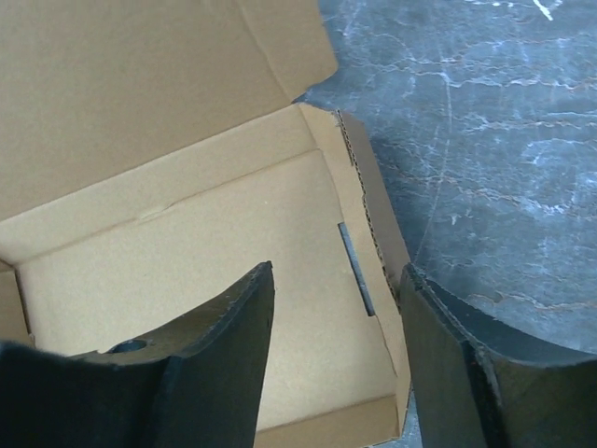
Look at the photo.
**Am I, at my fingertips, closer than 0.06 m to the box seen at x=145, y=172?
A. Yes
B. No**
B

